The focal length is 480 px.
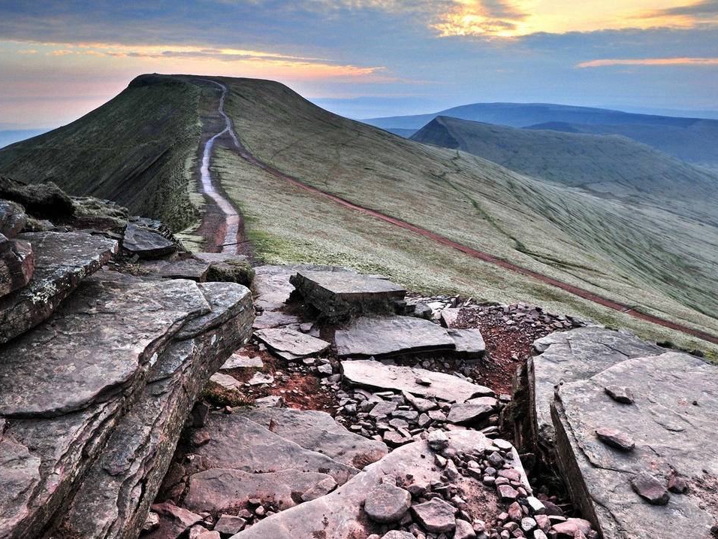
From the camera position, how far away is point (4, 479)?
5949 mm

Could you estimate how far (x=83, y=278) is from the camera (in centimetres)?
1010

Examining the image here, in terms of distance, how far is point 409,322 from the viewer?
61.7 feet

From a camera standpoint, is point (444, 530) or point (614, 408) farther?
point (614, 408)

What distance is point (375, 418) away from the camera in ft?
40.6

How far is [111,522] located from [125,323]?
395 cm

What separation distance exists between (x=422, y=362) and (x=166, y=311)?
946 centimetres

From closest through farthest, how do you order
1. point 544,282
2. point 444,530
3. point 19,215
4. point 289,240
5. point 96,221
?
1. point 444,530
2. point 19,215
3. point 96,221
4. point 289,240
5. point 544,282

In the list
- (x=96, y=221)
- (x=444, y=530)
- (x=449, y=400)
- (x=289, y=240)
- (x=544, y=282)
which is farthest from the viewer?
(x=544, y=282)

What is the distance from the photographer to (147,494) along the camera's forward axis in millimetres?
7467

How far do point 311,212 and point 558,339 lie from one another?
44.7 metres

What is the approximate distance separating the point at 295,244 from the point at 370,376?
2472cm

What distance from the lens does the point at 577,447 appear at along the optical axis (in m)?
9.61

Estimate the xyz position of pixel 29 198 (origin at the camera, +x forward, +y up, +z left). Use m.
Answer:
(15.47, 2.35, 10.85)

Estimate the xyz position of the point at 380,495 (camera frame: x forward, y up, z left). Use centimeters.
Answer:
(816, -387, -36)

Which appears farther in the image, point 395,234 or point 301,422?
point 395,234

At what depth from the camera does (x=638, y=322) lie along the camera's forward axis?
150ft

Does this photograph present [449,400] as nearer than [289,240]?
Yes

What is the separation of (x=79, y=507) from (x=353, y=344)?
1062 centimetres

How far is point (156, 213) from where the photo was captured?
184 ft

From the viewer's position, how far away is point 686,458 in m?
9.46

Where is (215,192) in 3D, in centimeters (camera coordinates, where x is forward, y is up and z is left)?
(5666, 926, 1723)

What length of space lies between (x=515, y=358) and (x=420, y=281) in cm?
1648
